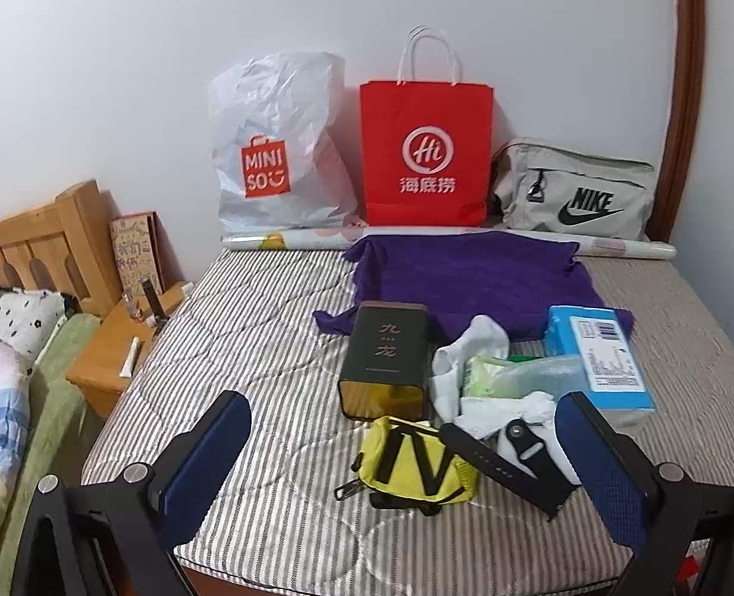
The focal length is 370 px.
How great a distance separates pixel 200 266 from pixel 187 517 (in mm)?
925

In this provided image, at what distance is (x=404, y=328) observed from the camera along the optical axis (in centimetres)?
37.2

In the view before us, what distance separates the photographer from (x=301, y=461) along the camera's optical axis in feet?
1.054

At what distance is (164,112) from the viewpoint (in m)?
0.660

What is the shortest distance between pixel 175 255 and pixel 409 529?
2.876 feet

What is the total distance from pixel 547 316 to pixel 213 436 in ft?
1.346

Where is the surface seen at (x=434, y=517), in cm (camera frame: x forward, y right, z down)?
(26.8, 5.3, 18.8)

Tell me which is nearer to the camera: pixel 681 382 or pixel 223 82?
pixel 681 382

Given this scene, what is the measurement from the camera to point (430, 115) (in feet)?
1.794

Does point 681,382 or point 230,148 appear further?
point 230,148

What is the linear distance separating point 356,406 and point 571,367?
0.665 ft

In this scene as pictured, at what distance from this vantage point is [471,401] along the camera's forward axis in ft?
1.039

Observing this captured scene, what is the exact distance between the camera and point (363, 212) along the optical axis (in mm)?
692

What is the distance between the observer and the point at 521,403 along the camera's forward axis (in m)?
0.296

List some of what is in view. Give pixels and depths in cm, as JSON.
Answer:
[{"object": "yellow pouch", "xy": [415, 463], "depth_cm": 29.9}, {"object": "striped mattress", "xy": [254, 329], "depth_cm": 47.9}, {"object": "red paper bag", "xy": [424, 150], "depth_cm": 58.4}, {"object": "rolled sheet", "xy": [624, 247], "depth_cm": 56.0}, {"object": "black strap", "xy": [499, 465], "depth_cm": 26.9}, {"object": "wooden bedside stand", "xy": [112, 352], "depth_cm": 68.5}]

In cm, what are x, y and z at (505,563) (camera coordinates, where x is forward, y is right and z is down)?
(22.3, 10.6, 21.8)

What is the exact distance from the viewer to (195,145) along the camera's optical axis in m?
0.708

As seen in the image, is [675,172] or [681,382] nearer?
[681,382]
